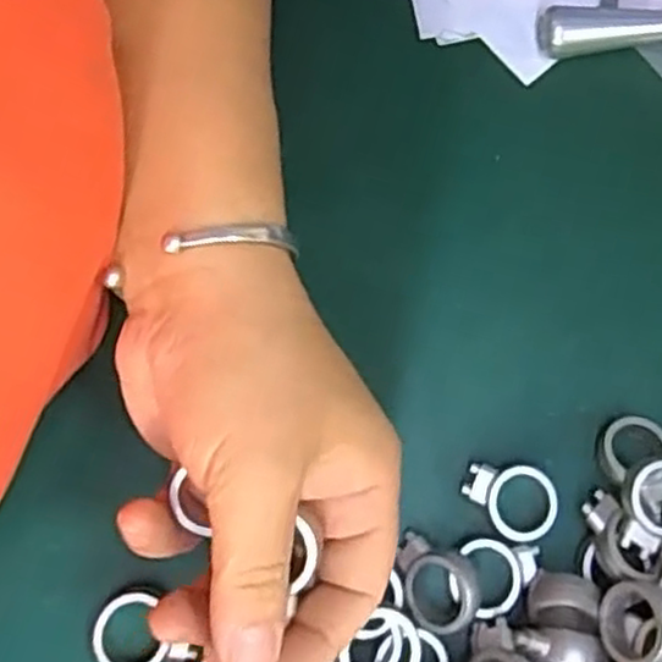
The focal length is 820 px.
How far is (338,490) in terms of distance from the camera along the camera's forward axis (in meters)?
0.241

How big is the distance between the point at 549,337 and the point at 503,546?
80 millimetres

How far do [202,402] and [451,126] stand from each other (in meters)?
0.181

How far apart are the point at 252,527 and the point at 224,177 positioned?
0.097 metres

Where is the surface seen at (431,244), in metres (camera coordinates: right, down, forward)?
(0.042, -0.036, 0.334)

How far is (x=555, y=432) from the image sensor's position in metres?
0.318

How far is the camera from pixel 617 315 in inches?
12.85

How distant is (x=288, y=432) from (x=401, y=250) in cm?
13.7

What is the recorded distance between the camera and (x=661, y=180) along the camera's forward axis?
0.334 meters

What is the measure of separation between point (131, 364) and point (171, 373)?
0.026 meters

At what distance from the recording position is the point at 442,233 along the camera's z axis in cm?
33.3

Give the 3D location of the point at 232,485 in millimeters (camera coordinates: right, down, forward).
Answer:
(-24, 37, 219)

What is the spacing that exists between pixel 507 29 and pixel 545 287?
11.5 cm

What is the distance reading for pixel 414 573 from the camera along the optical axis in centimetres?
30.4

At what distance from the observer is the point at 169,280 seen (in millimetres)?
238

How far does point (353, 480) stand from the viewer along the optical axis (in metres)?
0.240

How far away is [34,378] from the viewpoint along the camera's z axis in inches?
10.14

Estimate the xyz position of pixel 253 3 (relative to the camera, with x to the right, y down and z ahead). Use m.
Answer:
(-0.026, -0.109, 0.263)
